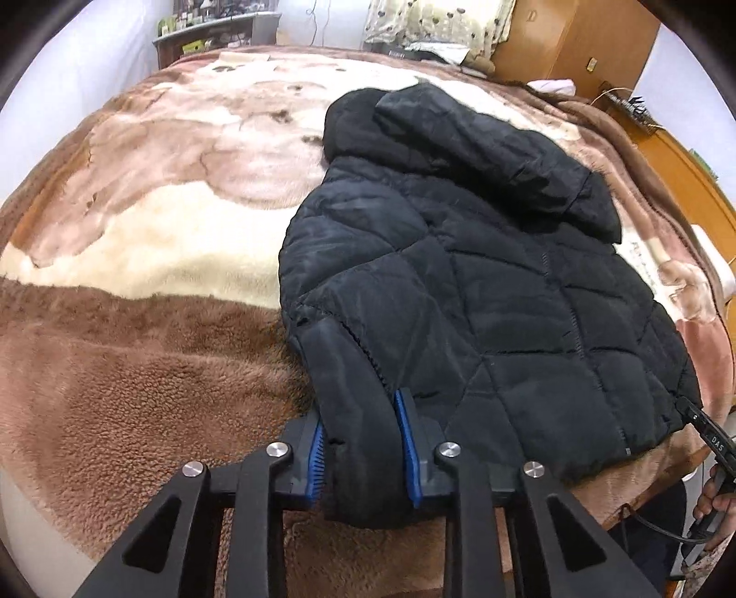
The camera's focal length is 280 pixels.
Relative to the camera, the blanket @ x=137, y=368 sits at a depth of 5.4 inches.
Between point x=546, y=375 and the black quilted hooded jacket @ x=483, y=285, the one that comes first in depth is point x=546, y=375.
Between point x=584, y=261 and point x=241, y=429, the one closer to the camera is point x=241, y=429.
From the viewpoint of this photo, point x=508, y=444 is 5.8 inches away.
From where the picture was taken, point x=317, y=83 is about 19.0 inches away.
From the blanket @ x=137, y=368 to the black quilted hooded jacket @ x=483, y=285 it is 10.2 inches.
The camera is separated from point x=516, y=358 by 7.3 inches.
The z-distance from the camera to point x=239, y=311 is 8.0 inches.
